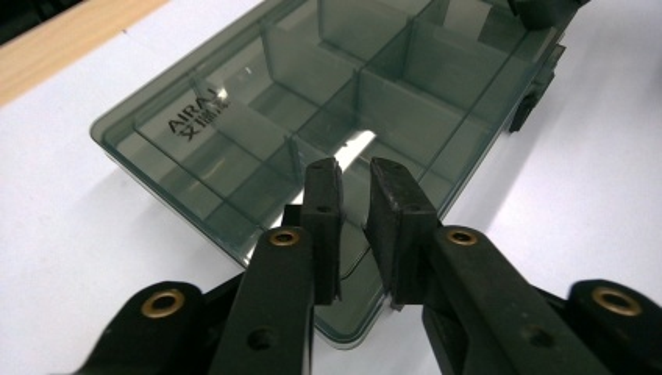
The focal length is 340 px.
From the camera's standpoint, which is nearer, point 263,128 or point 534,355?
point 534,355

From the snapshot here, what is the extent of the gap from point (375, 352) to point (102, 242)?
0.135 meters

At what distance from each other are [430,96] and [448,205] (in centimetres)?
11.0

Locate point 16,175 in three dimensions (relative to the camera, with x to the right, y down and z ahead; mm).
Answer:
(-170, -6, 181)

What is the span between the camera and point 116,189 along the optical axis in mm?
176

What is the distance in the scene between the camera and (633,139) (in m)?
0.184

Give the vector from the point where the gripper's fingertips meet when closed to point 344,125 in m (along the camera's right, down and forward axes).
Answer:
(-0.003, -0.034, 0.066)

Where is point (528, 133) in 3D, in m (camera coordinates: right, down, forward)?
(0.110, -0.030, 0.187)

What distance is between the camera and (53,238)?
163mm

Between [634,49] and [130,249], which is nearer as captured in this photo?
[130,249]

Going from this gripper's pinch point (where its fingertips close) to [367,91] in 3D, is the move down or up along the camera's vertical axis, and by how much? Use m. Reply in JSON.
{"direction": "up", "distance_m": 0.048}

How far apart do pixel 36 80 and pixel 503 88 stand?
31.6 centimetres

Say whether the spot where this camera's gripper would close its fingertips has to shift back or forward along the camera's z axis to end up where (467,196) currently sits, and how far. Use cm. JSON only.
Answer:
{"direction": "forward", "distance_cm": 5.7}

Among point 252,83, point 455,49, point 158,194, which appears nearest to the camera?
point 158,194

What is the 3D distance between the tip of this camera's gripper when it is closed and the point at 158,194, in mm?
77

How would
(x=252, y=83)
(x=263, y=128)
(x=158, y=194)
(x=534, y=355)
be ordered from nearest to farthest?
(x=534, y=355) → (x=158, y=194) → (x=263, y=128) → (x=252, y=83)

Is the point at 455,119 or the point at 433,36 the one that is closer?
the point at 455,119

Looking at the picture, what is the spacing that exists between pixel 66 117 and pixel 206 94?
107 mm

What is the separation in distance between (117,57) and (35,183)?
0.100 meters

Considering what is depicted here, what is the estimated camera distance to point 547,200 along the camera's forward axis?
16.6 cm

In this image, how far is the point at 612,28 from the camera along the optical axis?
0.759 feet

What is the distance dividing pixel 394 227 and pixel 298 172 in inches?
3.26

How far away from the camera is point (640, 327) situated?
52mm

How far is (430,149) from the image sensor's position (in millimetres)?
165

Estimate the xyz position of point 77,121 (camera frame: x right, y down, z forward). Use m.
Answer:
(-0.151, -0.040, 0.201)

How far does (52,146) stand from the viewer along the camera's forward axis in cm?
19.1

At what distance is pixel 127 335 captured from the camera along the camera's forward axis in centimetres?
5.1
